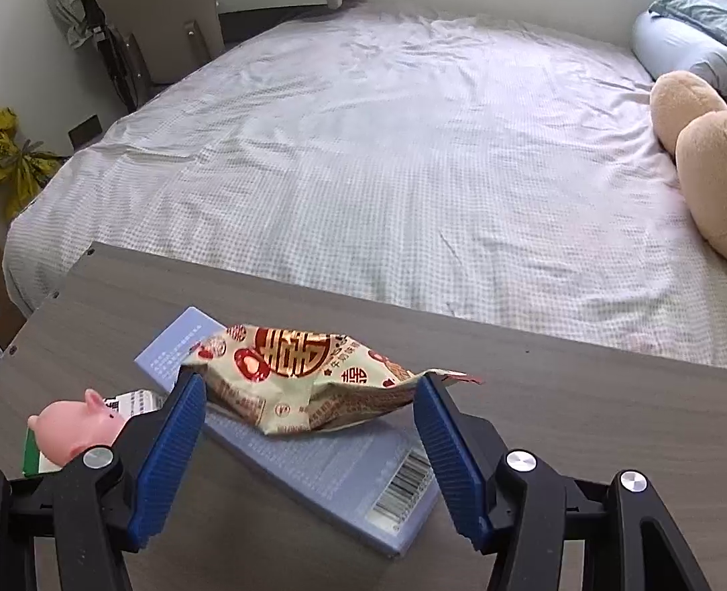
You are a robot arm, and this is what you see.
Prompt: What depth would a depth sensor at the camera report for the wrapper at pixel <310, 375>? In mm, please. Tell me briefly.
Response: Roughly 151 mm.

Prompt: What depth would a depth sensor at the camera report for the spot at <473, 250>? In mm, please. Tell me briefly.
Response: Roughly 411 mm.

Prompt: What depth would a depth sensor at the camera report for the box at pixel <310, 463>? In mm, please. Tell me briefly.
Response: Roughly 150 mm.

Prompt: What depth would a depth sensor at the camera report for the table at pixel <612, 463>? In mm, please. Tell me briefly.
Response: Roughly 170 mm.

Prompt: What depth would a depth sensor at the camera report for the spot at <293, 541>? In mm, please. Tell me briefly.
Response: Roughly 155 mm.

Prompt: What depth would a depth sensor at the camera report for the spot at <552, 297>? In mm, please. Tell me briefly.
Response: Roughly 367 mm.

